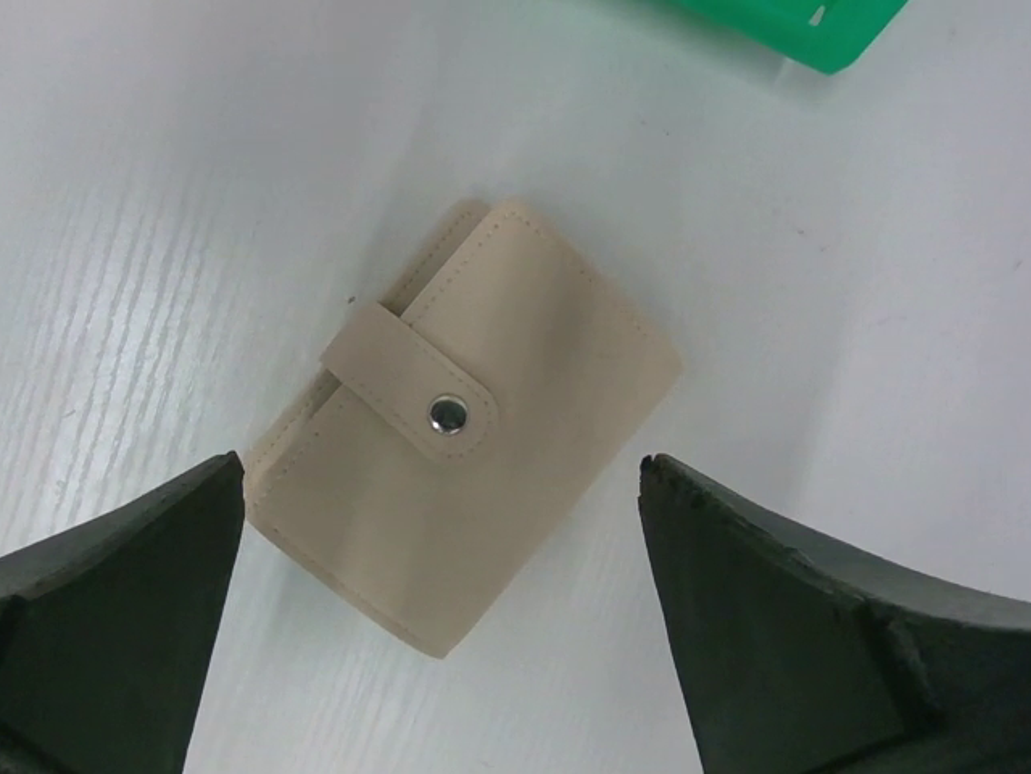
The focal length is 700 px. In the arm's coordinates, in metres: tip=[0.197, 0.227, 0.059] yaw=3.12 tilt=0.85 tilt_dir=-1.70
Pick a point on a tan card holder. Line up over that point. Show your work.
Tan card holder: pixel (498, 374)
Spot straight below the gripper: (427, 452)
Gap right in the image ~ 0.018 m
Gap up in the image ~ 0.019 m
Image right, in the arm's axes = (cos(yaw), sin(yaw)) = (cos(3.12), sin(3.12)) = (-1.000, 0.022)
Image up, in the arm's axes = (-sin(yaw), cos(yaw)) = (-0.022, -1.000)
Move = gap right * image right + gap up * image up = 0.018 * (-1.000, 0.022) + 0.019 * (-0.022, -1.000) = (-0.018, -0.019) m
New position = tip + move = (0.197, 0.227) + (-0.018, -0.019) = (0.179, 0.208) m
Distance to move = sqrt((-0.018)**2 + (-0.019)**2) = 0.026 m
Lined up before the move (within 0.02 m)? 0.026 >= 0.02, so no
